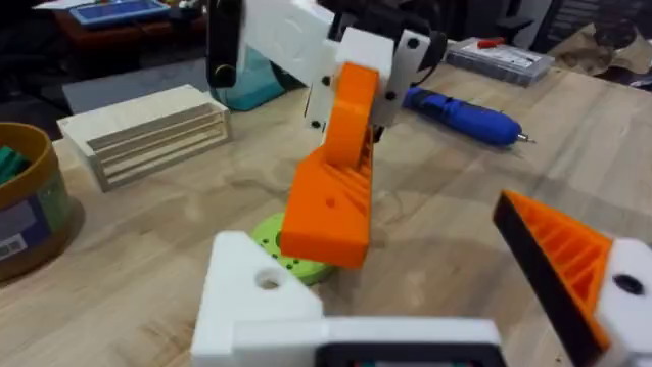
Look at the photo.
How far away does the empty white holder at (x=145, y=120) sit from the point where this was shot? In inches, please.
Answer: Close to 18.9 inches.
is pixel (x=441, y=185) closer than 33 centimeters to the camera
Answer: No.
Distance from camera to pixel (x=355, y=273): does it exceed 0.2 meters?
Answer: Yes.
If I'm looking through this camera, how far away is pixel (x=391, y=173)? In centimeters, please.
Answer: Its depth is about 50.0 centimeters.
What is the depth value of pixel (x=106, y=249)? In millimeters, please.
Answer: Around 373 millimeters.
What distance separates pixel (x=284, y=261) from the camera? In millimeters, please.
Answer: Close to 343 millimeters.
